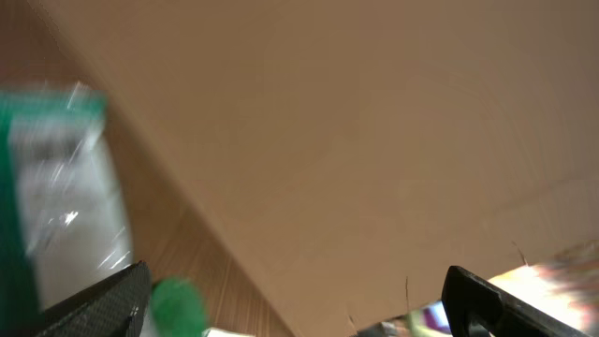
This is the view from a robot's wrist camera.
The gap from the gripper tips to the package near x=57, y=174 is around 0.289m.
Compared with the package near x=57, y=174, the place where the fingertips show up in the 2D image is lower.
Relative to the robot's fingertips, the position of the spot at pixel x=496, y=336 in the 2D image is lower.
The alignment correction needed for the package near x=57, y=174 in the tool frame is 0.223m left and 0.051m down.
